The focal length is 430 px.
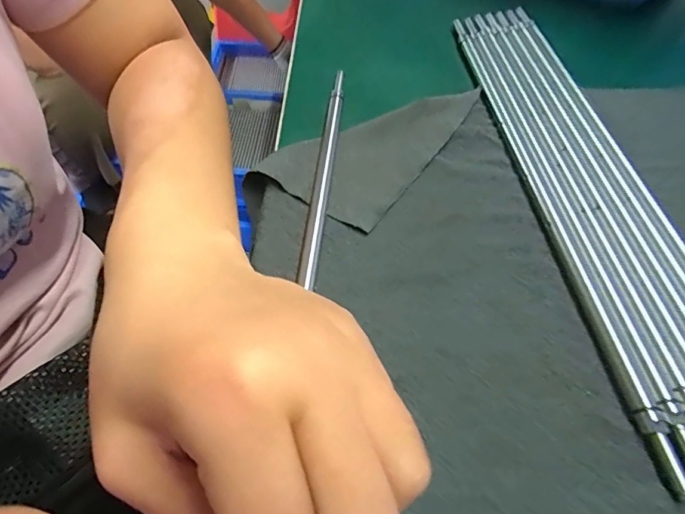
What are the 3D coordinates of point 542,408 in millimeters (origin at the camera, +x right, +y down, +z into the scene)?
(69, 53, 154)

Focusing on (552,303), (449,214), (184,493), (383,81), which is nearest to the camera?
(184,493)

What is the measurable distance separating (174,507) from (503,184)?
193 millimetres

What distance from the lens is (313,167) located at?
0.21 m

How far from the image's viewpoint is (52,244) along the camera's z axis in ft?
0.82

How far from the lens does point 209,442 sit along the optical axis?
8.5 cm

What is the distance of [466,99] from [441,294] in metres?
0.13

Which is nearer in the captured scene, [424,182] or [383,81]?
[424,182]

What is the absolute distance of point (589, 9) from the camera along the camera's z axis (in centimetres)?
33.6

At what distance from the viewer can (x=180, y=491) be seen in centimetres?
10.8

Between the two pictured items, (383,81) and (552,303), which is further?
(383,81)

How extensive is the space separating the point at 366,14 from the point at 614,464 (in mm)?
517

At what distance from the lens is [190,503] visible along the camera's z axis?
4.22 inches

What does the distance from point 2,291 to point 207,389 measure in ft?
0.66

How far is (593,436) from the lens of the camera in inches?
5.89

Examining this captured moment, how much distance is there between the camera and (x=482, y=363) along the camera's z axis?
16.1 centimetres

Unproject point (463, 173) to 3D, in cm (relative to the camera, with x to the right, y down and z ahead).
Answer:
(6.0, -4.1, 22.1)

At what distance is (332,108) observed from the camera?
232 mm

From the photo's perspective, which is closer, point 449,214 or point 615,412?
point 615,412

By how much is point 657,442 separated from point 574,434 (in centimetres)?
2.4

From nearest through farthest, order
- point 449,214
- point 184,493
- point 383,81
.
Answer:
point 184,493, point 449,214, point 383,81

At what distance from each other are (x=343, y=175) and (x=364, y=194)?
15mm

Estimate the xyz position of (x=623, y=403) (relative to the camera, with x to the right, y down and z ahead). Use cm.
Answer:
(9.7, 5.1, 15.6)
